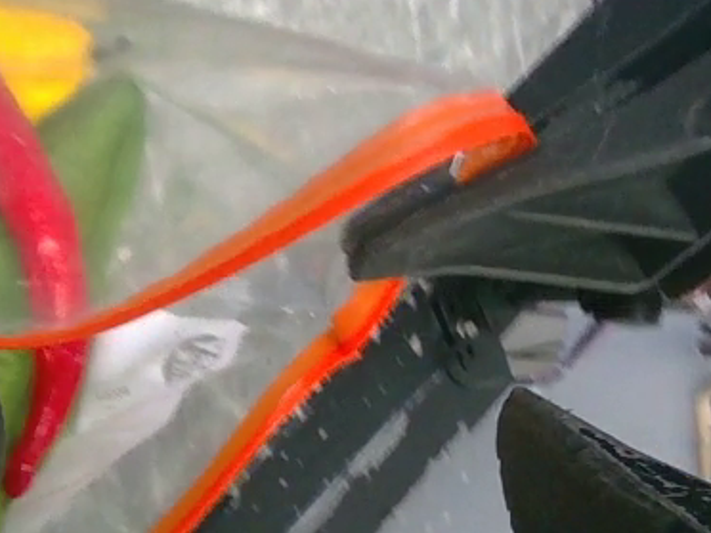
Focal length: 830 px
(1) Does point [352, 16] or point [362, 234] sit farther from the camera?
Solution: point [352, 16]
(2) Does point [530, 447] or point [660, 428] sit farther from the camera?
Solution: point [660, 428]
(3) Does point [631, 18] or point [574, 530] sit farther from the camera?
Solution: point [631, 18]
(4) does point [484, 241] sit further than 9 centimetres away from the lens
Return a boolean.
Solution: true
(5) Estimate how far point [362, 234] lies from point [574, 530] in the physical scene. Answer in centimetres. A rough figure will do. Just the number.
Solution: 9
